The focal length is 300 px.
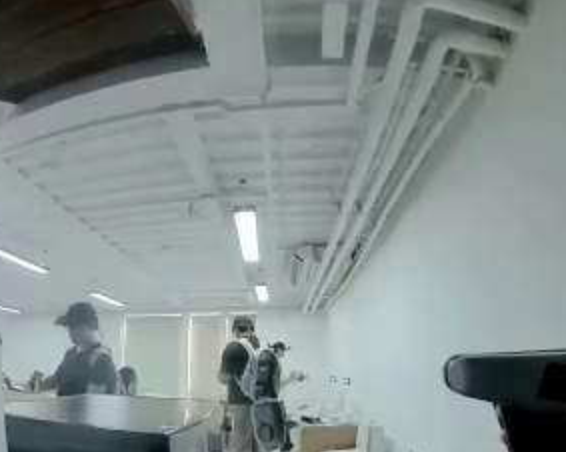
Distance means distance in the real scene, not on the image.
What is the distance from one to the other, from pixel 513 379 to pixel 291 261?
407.6cm

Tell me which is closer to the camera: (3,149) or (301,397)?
(3,149)

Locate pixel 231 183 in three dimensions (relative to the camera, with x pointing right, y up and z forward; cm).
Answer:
(-46.9, 40.3, 284.0)

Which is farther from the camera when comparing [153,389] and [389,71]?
[153,389]

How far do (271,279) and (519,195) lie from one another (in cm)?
364.5

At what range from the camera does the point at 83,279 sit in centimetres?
398.2

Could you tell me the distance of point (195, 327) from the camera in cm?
440.6

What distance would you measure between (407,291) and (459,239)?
808 mm

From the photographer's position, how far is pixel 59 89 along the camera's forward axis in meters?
1.538

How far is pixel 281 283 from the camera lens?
4624mm

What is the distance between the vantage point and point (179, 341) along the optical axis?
4318 mm

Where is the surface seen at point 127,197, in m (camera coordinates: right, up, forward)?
(-1.511, 0.350, 2.843)

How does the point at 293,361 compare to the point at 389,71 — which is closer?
the point at 389,71

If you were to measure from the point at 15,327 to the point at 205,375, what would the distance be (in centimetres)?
328.1

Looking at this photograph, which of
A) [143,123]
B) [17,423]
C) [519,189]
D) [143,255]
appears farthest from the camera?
[143,255]

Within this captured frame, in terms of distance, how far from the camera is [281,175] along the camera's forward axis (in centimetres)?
276.0

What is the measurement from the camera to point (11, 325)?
3.590 metres

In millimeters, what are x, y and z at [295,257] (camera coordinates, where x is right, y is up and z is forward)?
(162, -406, 4070)

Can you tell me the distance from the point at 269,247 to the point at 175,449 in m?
3.614

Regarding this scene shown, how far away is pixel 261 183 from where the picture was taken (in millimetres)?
2864

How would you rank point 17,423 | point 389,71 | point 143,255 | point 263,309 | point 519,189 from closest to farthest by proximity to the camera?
point 17,423 < point 519,189 < point 389,71 < point 143,255 < point 263,309

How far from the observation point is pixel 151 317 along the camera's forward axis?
4495 mm

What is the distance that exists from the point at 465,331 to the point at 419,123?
4.351 feet
